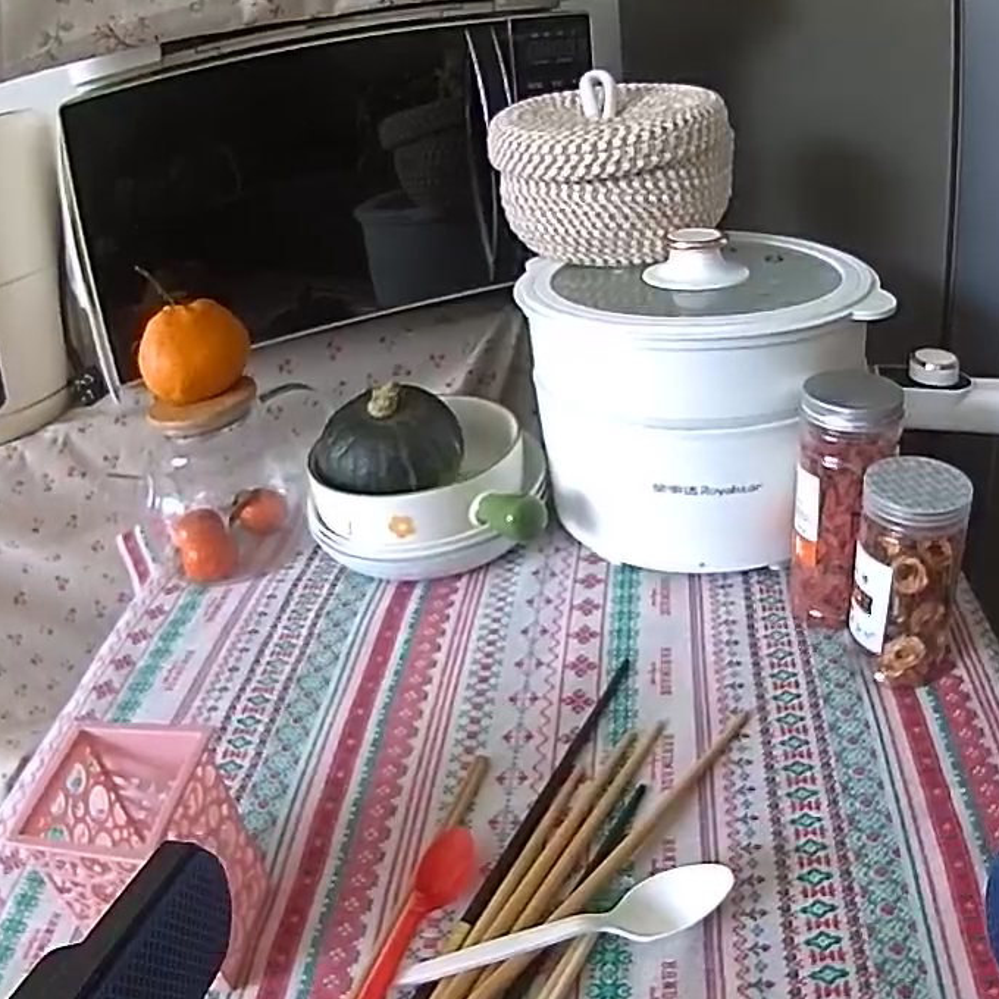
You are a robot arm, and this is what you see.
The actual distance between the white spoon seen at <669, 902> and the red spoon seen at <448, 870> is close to 10.1 centimetres.
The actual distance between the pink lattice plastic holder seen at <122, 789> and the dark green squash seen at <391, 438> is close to 28.7 centimetres.
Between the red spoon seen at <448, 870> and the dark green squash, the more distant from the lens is the dark green squash.
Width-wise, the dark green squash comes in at 9.8 centimetres.
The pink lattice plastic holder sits 36.9 centimetres from the camera.
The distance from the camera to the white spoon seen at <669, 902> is 37.5 centimetres.
